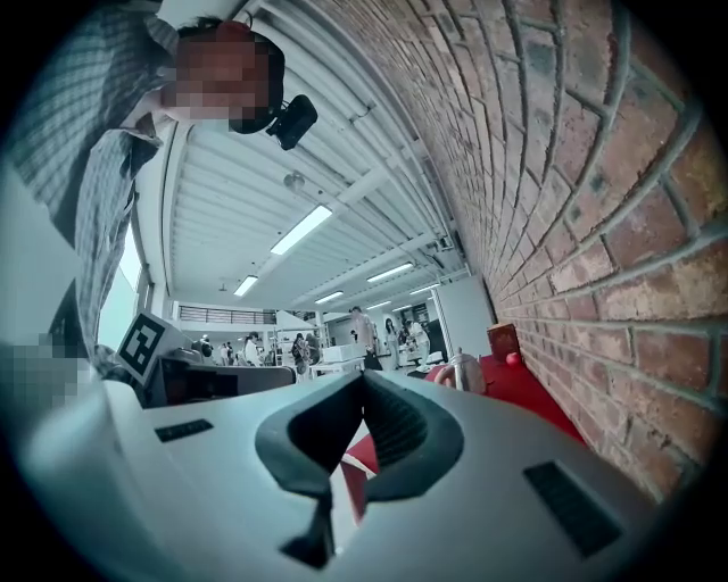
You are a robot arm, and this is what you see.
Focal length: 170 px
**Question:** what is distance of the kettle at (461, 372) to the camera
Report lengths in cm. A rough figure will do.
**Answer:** 50 cm

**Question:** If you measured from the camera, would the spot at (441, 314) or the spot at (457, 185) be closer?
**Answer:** The spot at (457, 185)

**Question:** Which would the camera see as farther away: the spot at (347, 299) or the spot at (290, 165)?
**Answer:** The spot at (347, 299)

